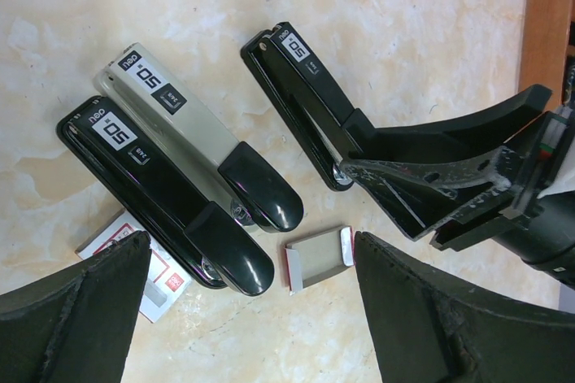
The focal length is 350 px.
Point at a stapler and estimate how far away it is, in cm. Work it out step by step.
Location: (215, 250)
Edges: (75, 109), (259, 293)
Span in the image = √((259 − 75)² + (293 − 109)²) = 260 px
True span ≈ 14.5 cm
Distance = focal length × true span / span in the image = 350 × 14.5 / 260 = 19.5 cm
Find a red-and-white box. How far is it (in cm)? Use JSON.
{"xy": [170, 280], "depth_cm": 23.5}
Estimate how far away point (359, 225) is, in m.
0.339
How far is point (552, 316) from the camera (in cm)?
6.1
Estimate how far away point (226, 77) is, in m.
0.259
